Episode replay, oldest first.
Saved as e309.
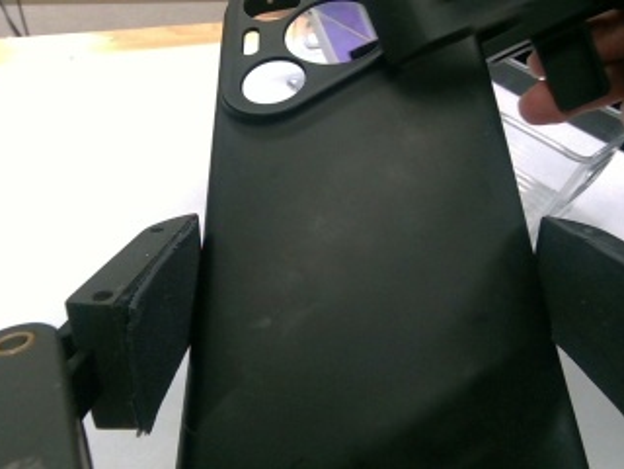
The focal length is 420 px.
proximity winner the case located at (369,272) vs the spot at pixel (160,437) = the case located at (369,272)
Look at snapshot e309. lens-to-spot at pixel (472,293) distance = 8.4 centimeters
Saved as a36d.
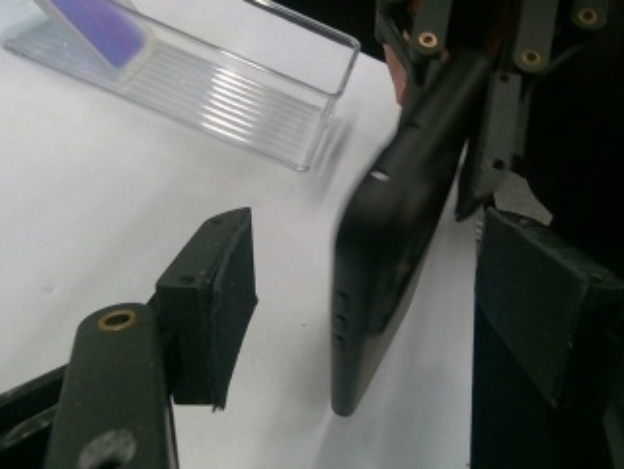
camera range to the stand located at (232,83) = 38.0 centimeters
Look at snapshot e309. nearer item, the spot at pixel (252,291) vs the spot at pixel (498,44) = the spot at pixel (252,291)
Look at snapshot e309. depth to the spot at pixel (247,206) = 9.9 centimeters
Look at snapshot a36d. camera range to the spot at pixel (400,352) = 26.4 centimeters
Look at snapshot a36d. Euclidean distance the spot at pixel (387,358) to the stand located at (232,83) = 27.0 centimeters
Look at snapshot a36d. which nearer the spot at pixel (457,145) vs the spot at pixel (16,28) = the spot at pixel (457,145)
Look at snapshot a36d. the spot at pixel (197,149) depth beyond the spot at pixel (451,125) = 20.4 centimeters
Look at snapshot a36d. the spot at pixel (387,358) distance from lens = 25.9 centimeters
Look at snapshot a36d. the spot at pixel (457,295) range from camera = 30.7 centimeters
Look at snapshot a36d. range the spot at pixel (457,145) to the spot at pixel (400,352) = 17.7 centimeters
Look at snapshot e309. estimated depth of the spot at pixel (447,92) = 10.1 centimeters
